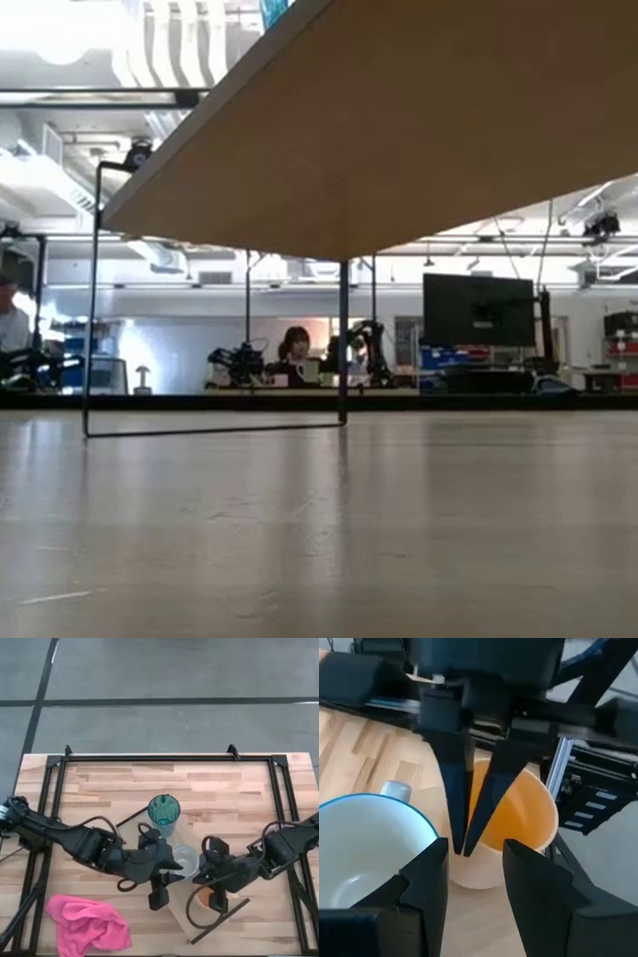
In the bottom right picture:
<question>On which side, left or right, of the fingers is the orange mug @ (514,819)?</question>
<answer>right</answer>
<question>After a 80 millimeters push forward along its pointing axis, is the end effector still shy of the orange mug @ (514,819)?</question>
<answer>Yes</answer>
